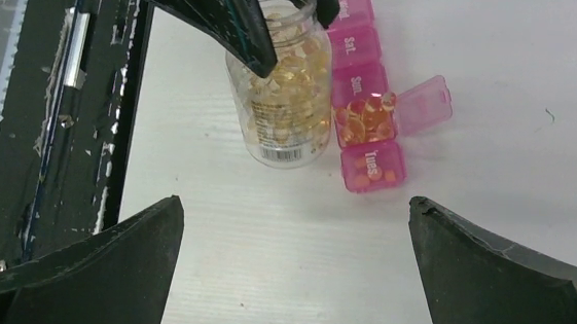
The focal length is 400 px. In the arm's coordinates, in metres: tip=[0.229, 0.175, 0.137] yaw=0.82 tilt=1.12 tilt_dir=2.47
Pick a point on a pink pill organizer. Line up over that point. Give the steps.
Pink pill organizer: pixel (372, 158)
Spot straight below the gripper: (327, 227)
Offset right in the image: about 0.032 m
Offset up in the image: about 0.042 m
Image right, in the arm's axes = (cos(yaw), sin(yaw)) = (cos(0.82), sin(0.82)) = (0.682, 0.731)
Image up, in the arm's axes = (-sin(yaw), cos(yaw)) = (-0.731, 0.682)
Move = offset right * image right + offset up * image up = 0.032 * (0.682, 0.731) + 0.042 * (-0.731, 0.682) = (-0.009, 0.052) m
Goal = tip + move = (0.229, 0.175) + (-0.009, 0.052) = (0.220, 0.227) m
Length of the move = sqrt((-0.009)^2 + 0.052^2) = 0.053 m
Lined up to begin with (within 0.02 m)? 0.053 >= 0.02, so no
